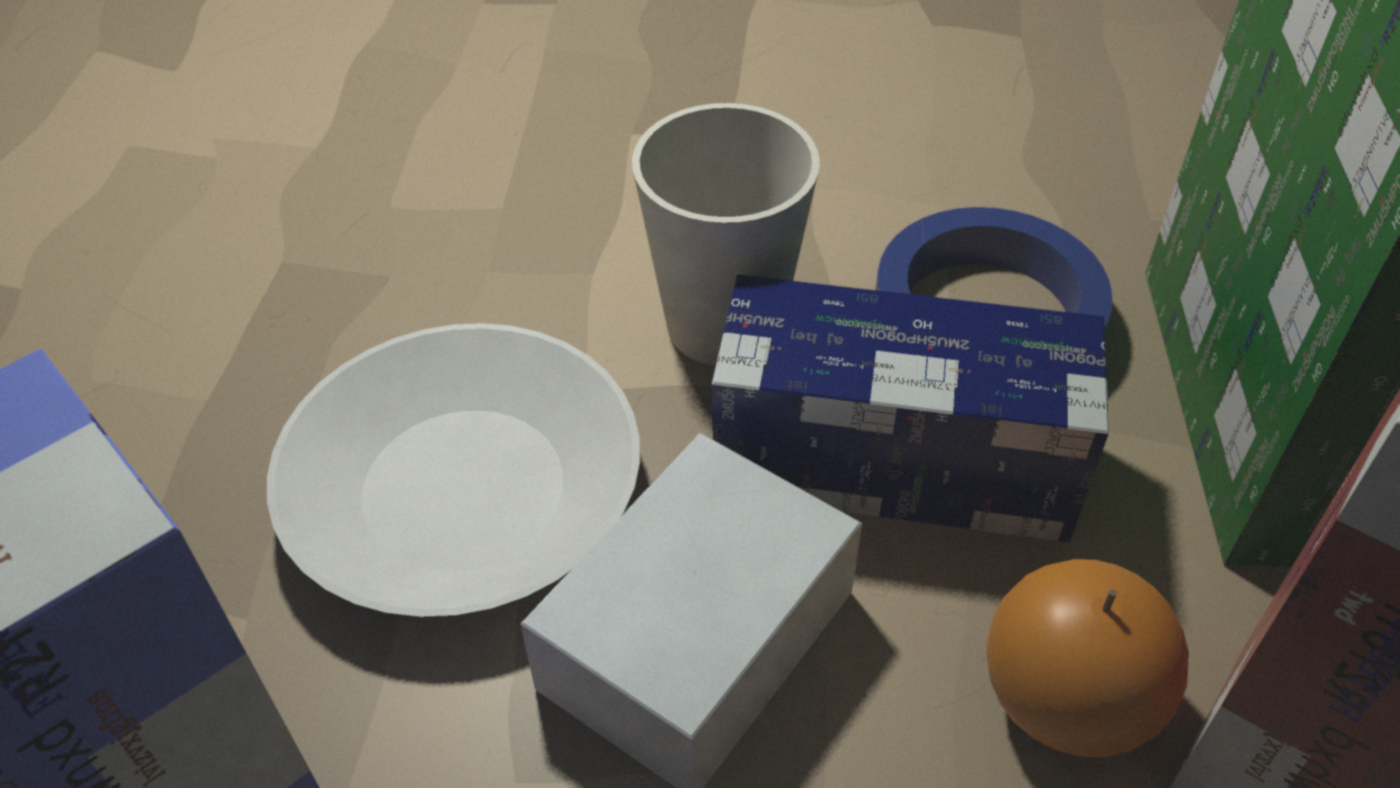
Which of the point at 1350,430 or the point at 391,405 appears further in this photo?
the point at 391,405

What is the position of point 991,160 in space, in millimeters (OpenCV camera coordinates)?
(150, -120, 662)

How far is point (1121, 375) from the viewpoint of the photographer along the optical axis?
564mm

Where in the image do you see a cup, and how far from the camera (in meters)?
(721,182), 0.564 meters

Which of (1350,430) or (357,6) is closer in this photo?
(1350,430)

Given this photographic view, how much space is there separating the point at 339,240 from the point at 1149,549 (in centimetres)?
39.6

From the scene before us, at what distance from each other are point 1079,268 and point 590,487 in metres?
0.24

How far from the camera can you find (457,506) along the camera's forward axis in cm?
51.6

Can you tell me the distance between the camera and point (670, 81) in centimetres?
71.0

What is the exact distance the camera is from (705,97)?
0.70 meters

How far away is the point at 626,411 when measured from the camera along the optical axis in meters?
0.52

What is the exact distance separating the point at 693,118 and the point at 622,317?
100 millimetres

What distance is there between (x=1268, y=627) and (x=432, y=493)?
1.024ft

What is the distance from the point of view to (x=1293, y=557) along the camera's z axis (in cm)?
49.3

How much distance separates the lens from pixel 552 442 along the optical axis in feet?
1.76

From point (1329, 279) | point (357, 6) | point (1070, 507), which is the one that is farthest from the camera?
point (357, 6)

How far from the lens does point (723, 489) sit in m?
0.47

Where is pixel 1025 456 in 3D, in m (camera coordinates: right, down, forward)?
(0.119, 0.023, 0.472)
